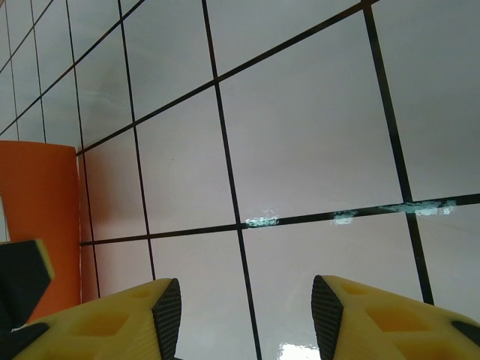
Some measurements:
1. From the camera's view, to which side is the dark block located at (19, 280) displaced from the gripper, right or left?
left
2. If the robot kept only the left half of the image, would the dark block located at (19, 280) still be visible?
yes
